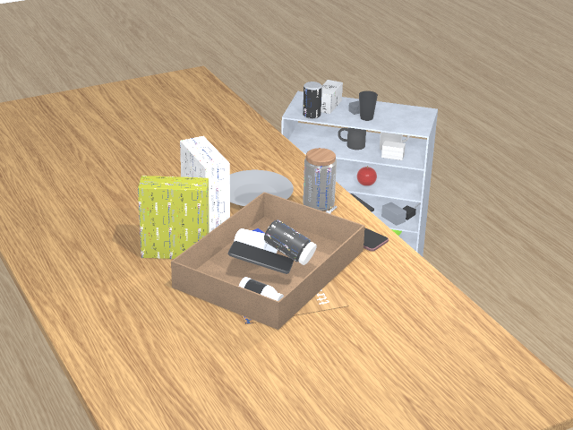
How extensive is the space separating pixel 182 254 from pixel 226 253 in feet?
0.56

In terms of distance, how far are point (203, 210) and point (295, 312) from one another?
13.49 inches

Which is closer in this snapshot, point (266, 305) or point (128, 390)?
point (128, 390)

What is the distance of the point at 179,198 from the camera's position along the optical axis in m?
2.65

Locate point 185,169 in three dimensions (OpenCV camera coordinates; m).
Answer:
(-0.258, -0.116, 2.831)

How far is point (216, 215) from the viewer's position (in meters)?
2.78

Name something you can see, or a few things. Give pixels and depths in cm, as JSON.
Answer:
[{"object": "box", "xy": [172, 214], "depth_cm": 266.8}]

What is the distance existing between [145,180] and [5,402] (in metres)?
1.34

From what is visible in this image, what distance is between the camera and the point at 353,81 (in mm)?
5958

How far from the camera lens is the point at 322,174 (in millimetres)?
2890

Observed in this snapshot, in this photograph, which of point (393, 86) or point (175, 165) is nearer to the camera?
point (175, 165)

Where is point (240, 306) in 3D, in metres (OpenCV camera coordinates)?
(-0.106, 0.210, 2.527)

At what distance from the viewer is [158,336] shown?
2.46 meters

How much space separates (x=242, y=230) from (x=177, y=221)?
0.549ft

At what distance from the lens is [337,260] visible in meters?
2.67

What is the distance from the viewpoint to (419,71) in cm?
610.5

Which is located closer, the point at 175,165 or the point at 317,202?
the point at 317,202

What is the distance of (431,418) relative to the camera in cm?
224.9
